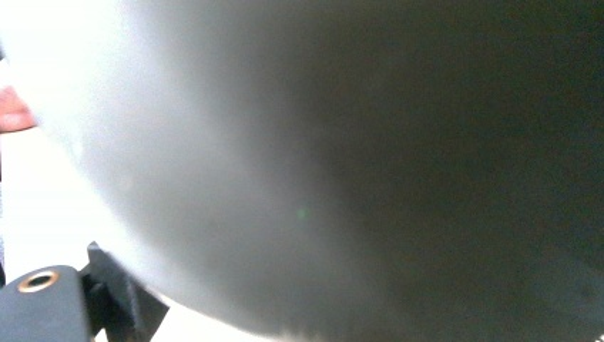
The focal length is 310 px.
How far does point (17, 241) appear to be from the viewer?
0.720 feet

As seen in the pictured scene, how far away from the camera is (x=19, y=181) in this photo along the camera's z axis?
0.28m

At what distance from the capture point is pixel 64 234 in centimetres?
22.6

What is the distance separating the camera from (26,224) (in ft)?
0.77

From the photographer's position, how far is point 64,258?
0.21m

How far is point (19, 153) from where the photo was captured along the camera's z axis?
0.32m
